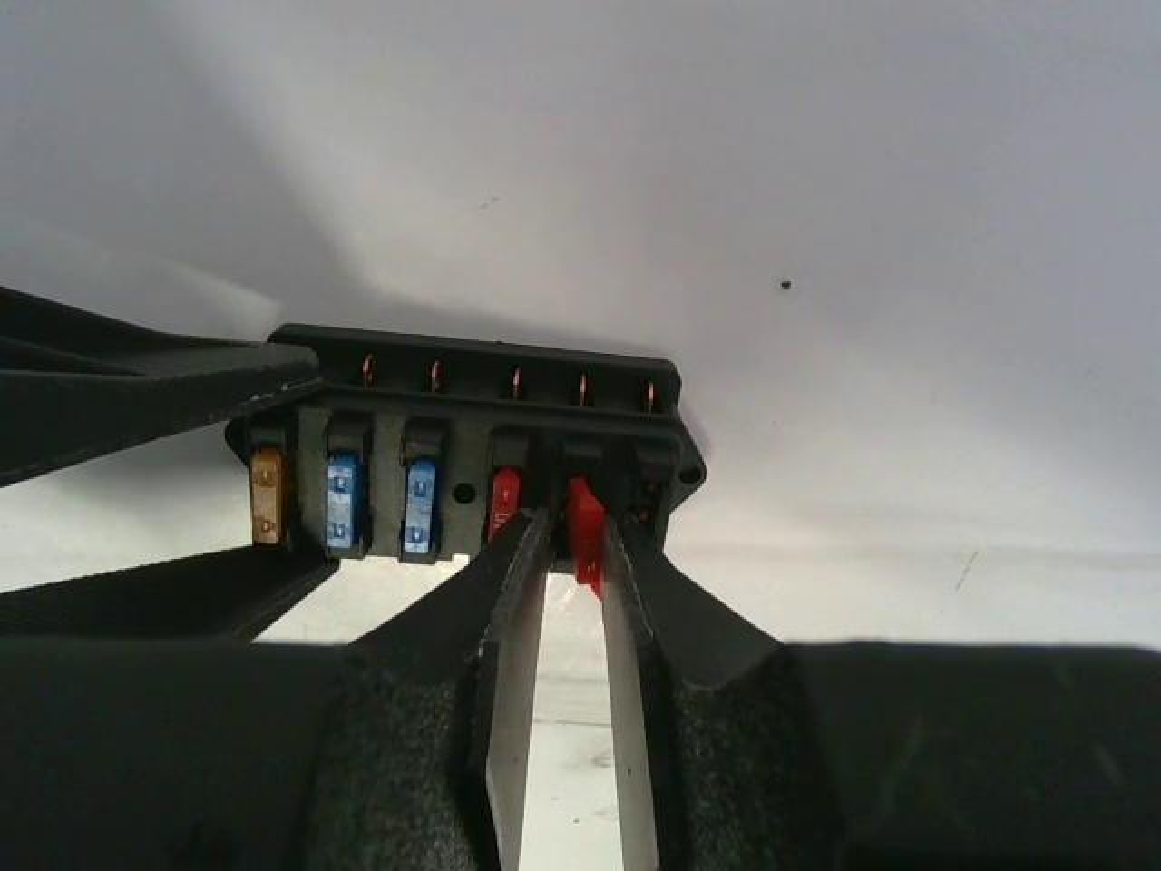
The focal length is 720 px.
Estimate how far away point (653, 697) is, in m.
0.068
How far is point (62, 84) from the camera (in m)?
0.142
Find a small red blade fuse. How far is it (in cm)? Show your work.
Pixel: (586, 512)
Endpoints: (585, 481), (585, 583)
Size in pixels = 583 - 481 = 102 px
Physical size ~ 2.2 cm
Distance = focal length * physical size / size in pixels = 720 * 2.2 / 102 = 15.5 cm
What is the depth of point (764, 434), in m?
0.179
